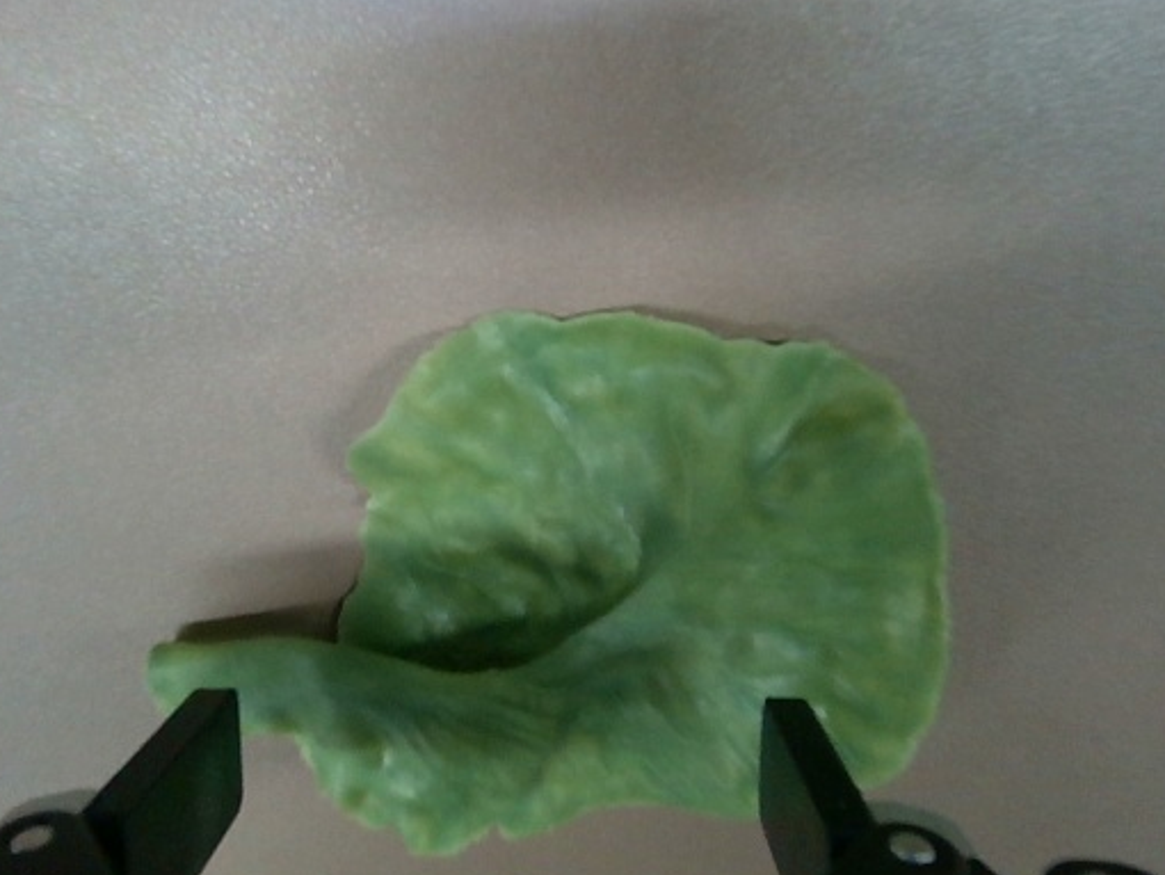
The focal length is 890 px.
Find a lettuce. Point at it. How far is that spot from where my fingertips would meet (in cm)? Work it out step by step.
Where the fingertips would meet: at (502, 739), depth ≈ 16.4 cm
Lettuce: at (645, 526), depth ≈ 16.8 cm
Ahead = object depth - fingertip depth = 16.8 - 16.4 = 0.4 cm
Right of the fingertips ≈ 2.7 cm
Down from the fingertips ≈ -3.9 cm
Straight-line distance = √(ahead² + right² + down²) = √(0.4² + 2.7² + (-3.9)²) = 4.8 cm
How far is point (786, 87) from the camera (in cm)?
15.0
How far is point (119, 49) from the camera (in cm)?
14.6
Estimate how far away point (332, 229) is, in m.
0.15
